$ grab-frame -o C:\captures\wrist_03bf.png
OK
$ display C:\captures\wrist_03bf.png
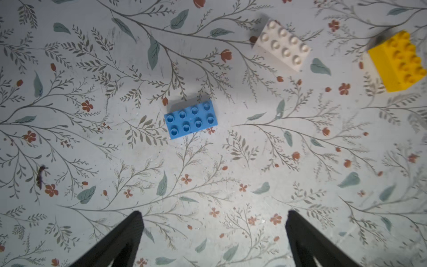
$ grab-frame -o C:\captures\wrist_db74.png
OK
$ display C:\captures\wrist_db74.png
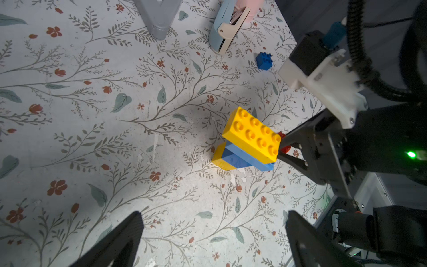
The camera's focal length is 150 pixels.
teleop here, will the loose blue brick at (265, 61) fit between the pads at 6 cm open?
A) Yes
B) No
A)
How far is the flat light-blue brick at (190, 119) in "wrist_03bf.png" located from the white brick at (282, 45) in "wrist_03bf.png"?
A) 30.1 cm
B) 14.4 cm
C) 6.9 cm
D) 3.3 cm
B)
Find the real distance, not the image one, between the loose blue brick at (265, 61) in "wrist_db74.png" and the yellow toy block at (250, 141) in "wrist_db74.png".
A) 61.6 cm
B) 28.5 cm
B)
